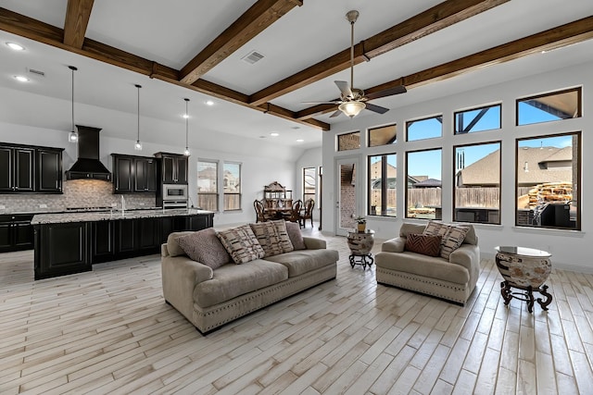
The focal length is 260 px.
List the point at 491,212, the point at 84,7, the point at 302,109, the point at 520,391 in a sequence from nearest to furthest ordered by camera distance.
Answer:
the point at 520,391
the point at 84,7
the point at 491,212
the point at 302,109

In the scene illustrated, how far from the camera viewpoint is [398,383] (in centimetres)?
184

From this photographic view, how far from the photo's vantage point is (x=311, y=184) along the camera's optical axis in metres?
12.2

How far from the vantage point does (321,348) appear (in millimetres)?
2246

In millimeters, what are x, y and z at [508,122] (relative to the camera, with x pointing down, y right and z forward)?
(-1450, 4090, 5039)

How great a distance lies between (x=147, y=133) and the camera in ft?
24.7

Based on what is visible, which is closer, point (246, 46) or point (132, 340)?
point (132, 340)

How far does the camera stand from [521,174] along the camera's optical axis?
500 cm

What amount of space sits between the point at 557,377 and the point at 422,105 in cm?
560

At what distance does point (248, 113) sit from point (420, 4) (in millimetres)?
4586

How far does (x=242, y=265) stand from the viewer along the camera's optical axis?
3.07 meters

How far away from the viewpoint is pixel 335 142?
312 inches

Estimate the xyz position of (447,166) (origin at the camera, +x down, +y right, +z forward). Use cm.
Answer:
(-68, 338, 582)

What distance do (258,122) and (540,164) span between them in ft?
21.2

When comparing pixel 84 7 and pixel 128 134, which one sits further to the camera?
pixel 128 134

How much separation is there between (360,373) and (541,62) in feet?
18.1

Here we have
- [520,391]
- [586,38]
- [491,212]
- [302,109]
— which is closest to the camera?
[520,391]

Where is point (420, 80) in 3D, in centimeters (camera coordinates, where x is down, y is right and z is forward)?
(-208, 220, 464)

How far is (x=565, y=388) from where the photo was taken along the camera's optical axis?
178 cm

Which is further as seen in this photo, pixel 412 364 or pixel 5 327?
pixel 5 327

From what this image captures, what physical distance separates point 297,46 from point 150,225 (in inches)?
176

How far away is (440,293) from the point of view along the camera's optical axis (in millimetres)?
3174

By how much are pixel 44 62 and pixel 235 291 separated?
15.7ft
